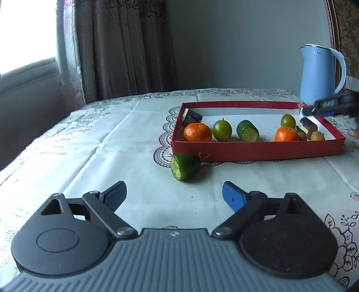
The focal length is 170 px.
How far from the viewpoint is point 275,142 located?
19.7 cm

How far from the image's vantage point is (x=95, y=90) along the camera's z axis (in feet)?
2.405

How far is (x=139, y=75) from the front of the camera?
0.968m

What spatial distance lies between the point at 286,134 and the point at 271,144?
0.145ft

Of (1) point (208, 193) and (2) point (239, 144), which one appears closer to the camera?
(1) point (208, 193)

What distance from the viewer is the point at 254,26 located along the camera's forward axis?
0.885 metres

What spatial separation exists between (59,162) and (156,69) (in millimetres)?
1085

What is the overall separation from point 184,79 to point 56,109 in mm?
996

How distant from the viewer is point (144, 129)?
1.167 feet

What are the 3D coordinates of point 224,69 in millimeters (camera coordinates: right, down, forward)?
(373, -551, 1143)

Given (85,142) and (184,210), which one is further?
(85,142)

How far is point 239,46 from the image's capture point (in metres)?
1.015

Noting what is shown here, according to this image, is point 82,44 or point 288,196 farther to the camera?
point 82,44

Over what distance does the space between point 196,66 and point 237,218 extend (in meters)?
1.325

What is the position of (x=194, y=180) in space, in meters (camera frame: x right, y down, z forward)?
(0.025, 0.047, 0.202)

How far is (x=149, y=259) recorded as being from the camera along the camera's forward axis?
0.045 m

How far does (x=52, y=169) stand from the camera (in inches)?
9.55
